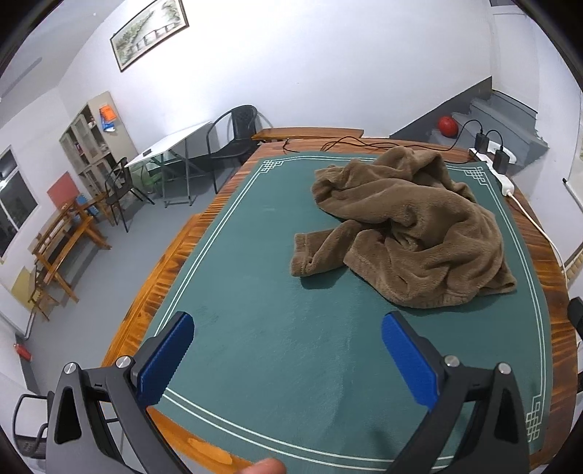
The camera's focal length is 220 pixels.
Seen from the camera, which is farther off, the point at x=117, y=150 or the point at x=364, y=223? Answer: The point at x=117, y=150
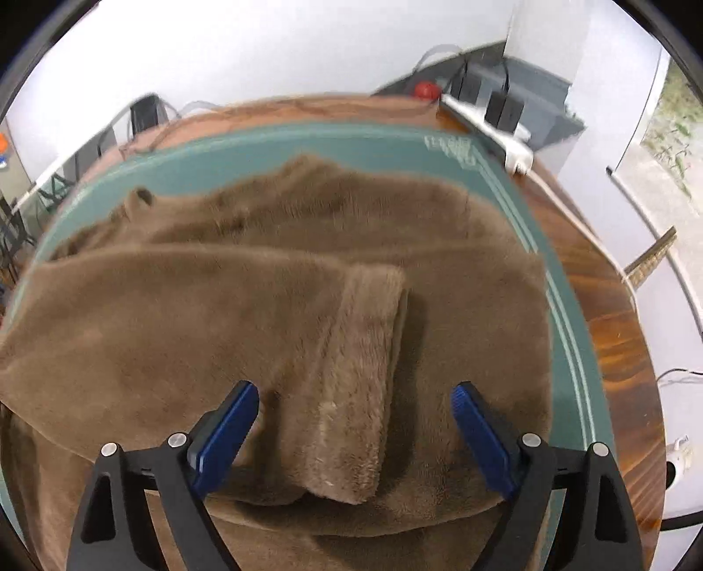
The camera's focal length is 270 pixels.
Seen from the camera, which is farther off, the point at x=448, y=425 or the point at x=149, y=276? Answer: The point at x=149, y=276
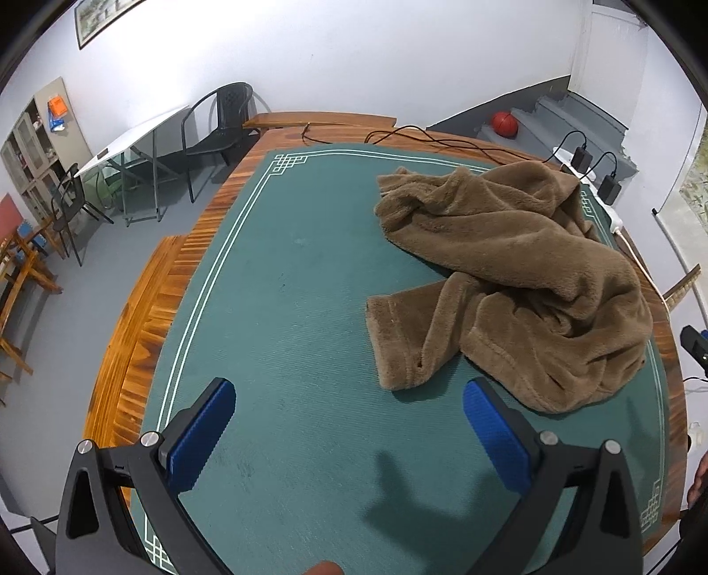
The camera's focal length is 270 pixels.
Seen from the camera, which is farther off, the point at x=242, y=479 or the point at x=484, y=130? Answer: The point at x=484, y=130
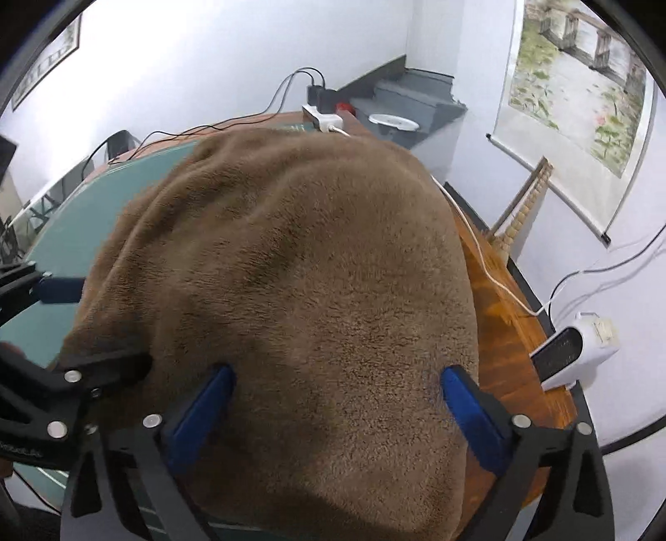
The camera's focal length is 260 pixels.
Seen from the camera, which is farther off, the point at x=233, y=473 or the point at x=246, y=183? Answer: The point at x=246, y=183
